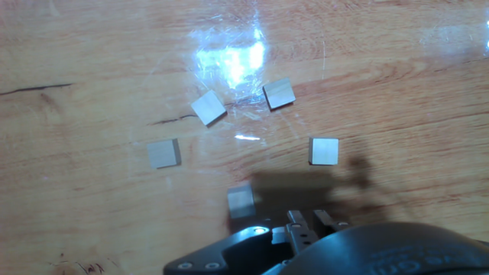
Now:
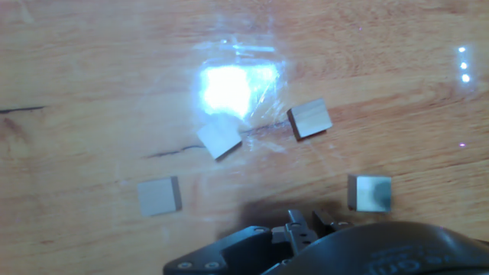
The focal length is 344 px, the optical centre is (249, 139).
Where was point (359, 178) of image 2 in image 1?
[315, 139]
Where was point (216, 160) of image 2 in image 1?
[207, 126]
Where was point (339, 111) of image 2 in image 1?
[304, 87]
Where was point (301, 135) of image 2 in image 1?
[272, 107]
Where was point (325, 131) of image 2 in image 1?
[292, 103]
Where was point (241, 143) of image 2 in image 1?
[226, 112]
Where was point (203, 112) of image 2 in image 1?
[196, 88]
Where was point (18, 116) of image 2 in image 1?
[51, 91]
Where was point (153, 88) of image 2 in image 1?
[156, 69]
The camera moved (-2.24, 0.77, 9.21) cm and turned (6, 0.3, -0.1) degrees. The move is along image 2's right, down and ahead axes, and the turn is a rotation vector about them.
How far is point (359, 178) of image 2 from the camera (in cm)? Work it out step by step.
Match in image 1: (315, 139)
Lens distortion: small
Corrected for the turn = (315, 139) rotated by (-6, -0.3, 0.1) degrees = (313, 175)
Disparity in x = 313 - 359 = -46 px
Pixels from centre = 313 - 249 = 64 px
Depth = (focal length * move right - pixels from centre * move ahead) / disparity = (344 * (-2.24) - 64 * 9.21) / (-46) = (-770.56 - 589.44) / (-46) = -1360 / (-46) = 29.6 cm
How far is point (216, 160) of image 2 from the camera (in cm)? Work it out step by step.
Match in image 1: (207, 126)
Lens distortion: small
Corrected for the turn = (207, 126) rotated by (-6, -0.3, 0.1) degrees = (205, 162)
Disparity in x = 205 - 216 = -11 px
Pixels from centre = 205 - 249 = -44 px
Depth = (focal length * move right - pixels from centre * move ahead) / disparity = (344 * (-2.24) - (-44) * 9.21) / (-11) = (-770.56 - (-405.24)) / (-11) = -365.32 / (-11) = 33.2 cm
